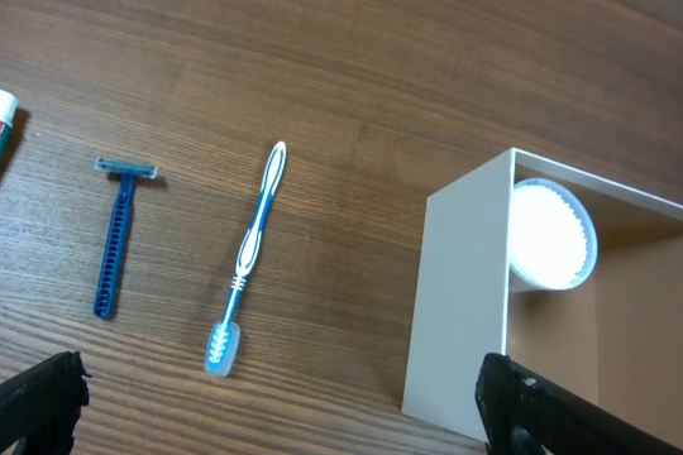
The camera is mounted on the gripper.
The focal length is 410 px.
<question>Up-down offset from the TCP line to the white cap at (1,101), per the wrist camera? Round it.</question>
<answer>According to the wrist camera, the white cap at (1,101) sits relative to the claw's center line at 1 inch up.</answer>
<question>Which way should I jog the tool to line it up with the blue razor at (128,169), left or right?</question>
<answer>Measured against the claw, the blue razor at (128,169) lies left.</answer>
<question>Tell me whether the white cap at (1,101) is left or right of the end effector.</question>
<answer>With respect to the fingers, the white cap at (1,101) is located on the left.</answer>
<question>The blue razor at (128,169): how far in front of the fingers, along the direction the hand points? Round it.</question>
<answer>The forward distance from the fingertips along the gripper's pointing direction to the blue razor at (128,169) is 8 inches.</answer>
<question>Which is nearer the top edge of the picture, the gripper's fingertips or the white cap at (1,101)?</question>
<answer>The white cap at (1,101) is nearer the top of the picture than the gripper's fingertips.</answer>
